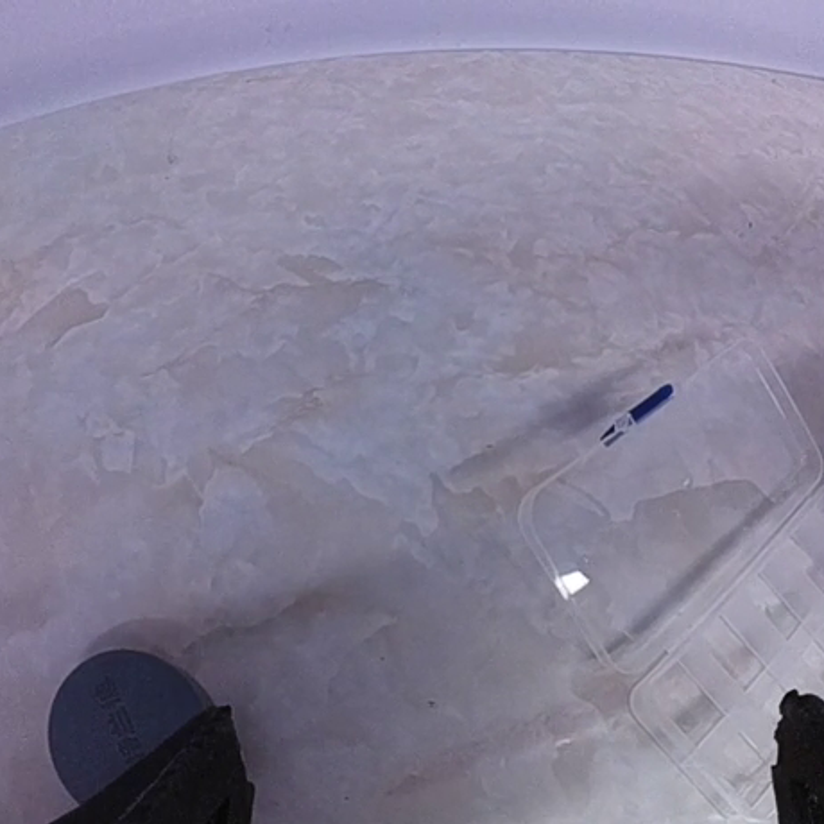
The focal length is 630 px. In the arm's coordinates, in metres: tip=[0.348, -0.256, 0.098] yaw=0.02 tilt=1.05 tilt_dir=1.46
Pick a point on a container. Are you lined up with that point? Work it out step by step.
Container: at (728, 581)
Spot straight below the gripper: (444, 770)
Error right in the image ≈ 0.103 m
Error up in the image ≈ 0.063 m
Image right, in the arm's axes = (cos(yaw), sin(yaw)) = (cos(0.02), sin(0.02)) = (1.000, 0.020)
Image up, in the arm's axes = (-sin(yaw), cos(yaw)) = (-0.020, 1.000)
Move = error right * image right + error up * image up = 0.103 * (1.000, 0.020) + 0.063 * (-0.020, 1.000) = (0.102, 0.065) m
Goal = tip + move = (0.348, -0.256) + (0.102, 0.065) = (0.450, -0.191) m
Distance to move = sqrt(0.102^2 + 0.065^2) = 0.121 m
Lined up (within 0.02 m)? 0.121 >= 0.02, so no
